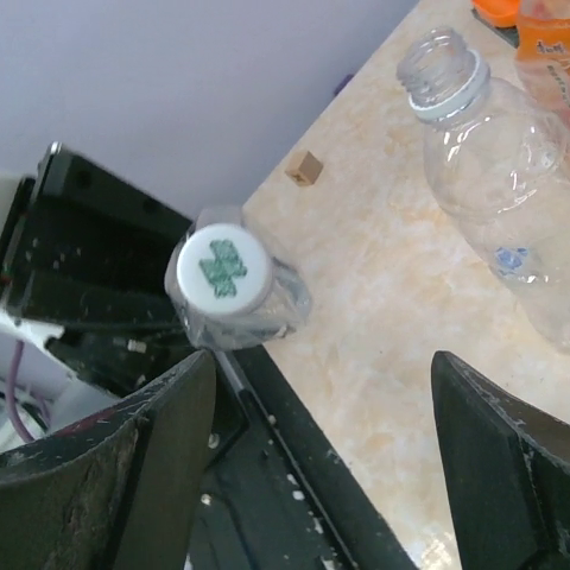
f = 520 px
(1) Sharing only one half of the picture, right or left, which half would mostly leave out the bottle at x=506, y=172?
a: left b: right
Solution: a
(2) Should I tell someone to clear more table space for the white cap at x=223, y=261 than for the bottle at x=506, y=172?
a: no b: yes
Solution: a
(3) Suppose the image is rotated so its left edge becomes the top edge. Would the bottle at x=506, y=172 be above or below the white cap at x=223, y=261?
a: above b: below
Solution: b
